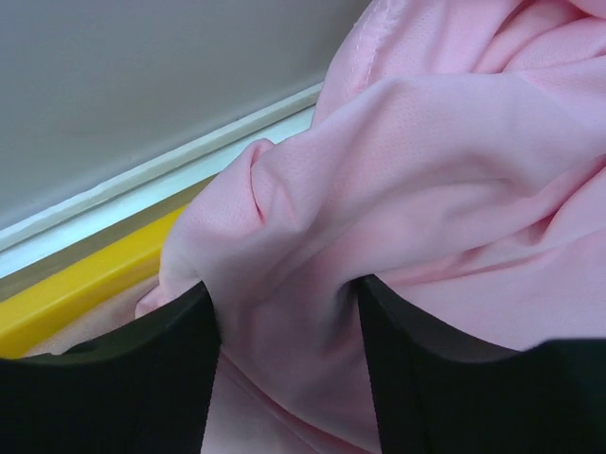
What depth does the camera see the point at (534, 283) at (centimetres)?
The depth is 14.8 centimetres.
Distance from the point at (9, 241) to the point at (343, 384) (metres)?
0.187 metres
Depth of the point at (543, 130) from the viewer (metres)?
Around 0.119 metres.
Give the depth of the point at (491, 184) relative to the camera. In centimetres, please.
Estimated at 13.2 centimetres.
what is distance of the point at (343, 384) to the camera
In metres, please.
Approximately 0.135 metres.
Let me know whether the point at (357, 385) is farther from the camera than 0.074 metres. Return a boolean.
true
